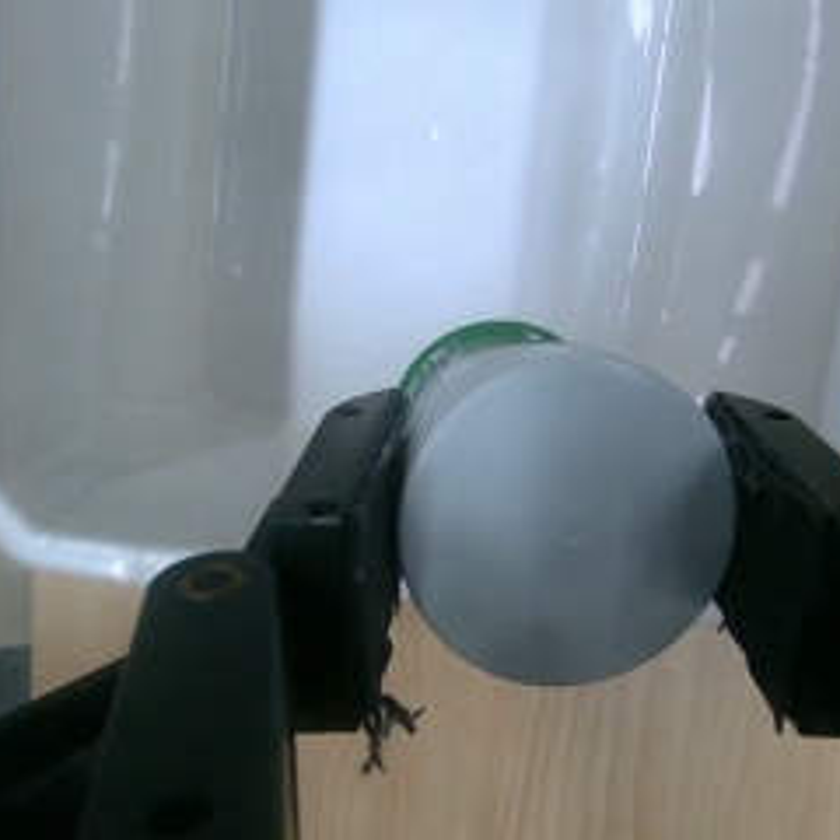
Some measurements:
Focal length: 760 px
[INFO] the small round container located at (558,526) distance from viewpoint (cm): 8.7
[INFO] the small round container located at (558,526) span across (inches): 1.5
